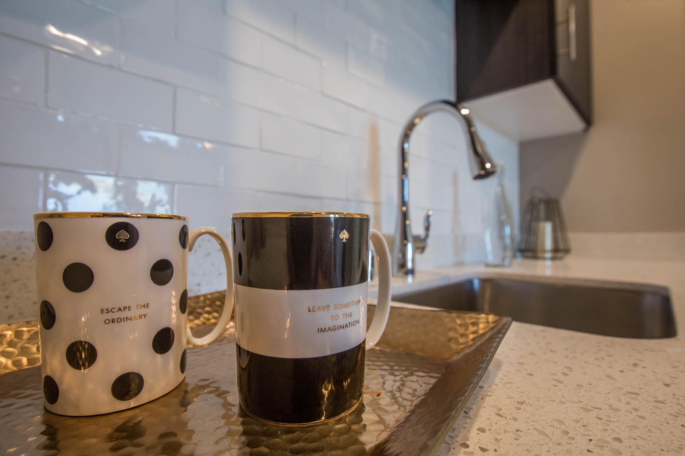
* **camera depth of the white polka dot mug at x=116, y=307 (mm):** 245
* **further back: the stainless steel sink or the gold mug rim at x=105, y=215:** stainless steel sink
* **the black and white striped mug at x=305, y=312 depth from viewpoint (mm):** 233
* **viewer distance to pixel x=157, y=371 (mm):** 262
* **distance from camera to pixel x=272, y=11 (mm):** 655
